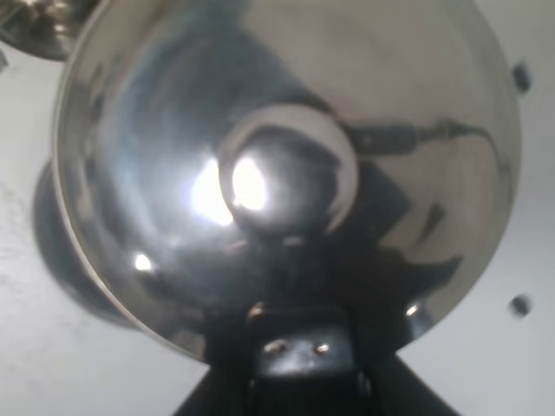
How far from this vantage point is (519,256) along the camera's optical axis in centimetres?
23.8

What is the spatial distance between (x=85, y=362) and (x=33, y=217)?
2.65 inches

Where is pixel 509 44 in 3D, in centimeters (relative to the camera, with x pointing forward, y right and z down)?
(22.5, 10.0, -7.1)

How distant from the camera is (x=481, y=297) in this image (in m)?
0.24

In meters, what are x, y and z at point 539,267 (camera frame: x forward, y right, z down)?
(0.240, 0.120, 0.025)

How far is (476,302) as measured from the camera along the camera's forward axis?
24.0 cm

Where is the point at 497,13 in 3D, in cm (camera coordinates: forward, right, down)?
(22.3, 9.4, -8.4)

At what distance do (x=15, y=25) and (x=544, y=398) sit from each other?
0.917 feet

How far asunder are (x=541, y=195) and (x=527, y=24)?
0.07 meters

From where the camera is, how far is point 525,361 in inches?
9.63

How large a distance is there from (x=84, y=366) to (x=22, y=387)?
0.03 metres

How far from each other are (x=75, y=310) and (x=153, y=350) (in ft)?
0.12

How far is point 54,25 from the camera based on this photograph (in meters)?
0.20

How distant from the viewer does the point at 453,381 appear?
0.795ft

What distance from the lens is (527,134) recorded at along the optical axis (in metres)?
0.23

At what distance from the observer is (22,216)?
221mm

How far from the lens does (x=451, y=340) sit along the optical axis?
0.24 metres

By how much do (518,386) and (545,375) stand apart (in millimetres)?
14
